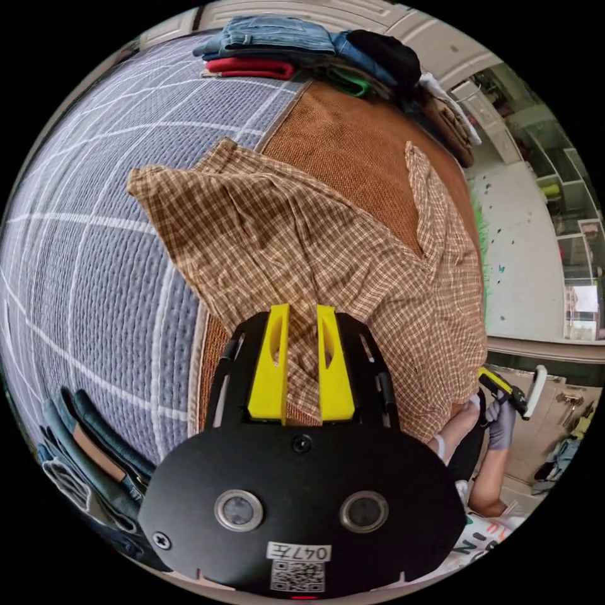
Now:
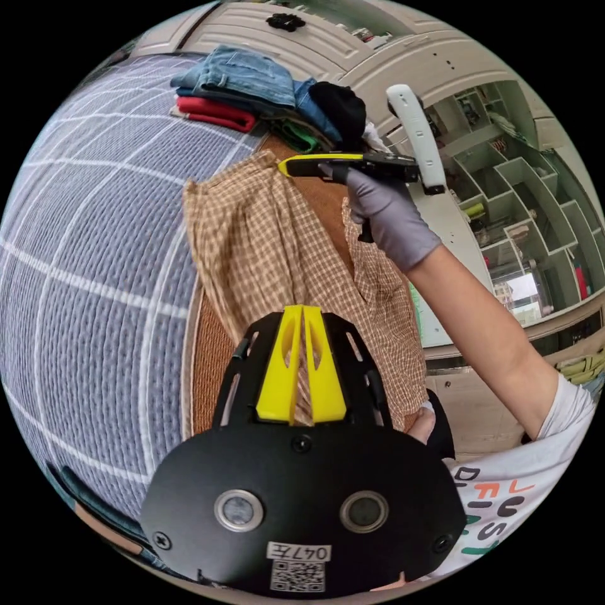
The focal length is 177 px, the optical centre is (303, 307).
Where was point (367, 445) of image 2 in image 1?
on the gripper
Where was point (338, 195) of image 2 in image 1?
[400, 138]
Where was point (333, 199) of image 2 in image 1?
[394, 141]
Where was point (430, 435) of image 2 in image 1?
[466, 435]
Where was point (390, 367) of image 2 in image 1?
[447, 346]
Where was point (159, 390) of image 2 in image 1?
[175, 319]
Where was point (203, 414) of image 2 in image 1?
[215, 351]
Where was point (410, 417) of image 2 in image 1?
[456, 407]
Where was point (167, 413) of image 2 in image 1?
[179, 344]
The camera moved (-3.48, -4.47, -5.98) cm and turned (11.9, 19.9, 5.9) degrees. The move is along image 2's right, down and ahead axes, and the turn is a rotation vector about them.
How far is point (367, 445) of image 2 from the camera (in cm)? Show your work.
Match in image 1: it moves with the camera, so can't triangulate
Depth by eye ≈ 4.6 cm
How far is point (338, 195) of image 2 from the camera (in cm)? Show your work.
Match in image 1: (400, 138)
Lens distortion: too large to triangulate
Depth by eye ≈ 66.9 cm
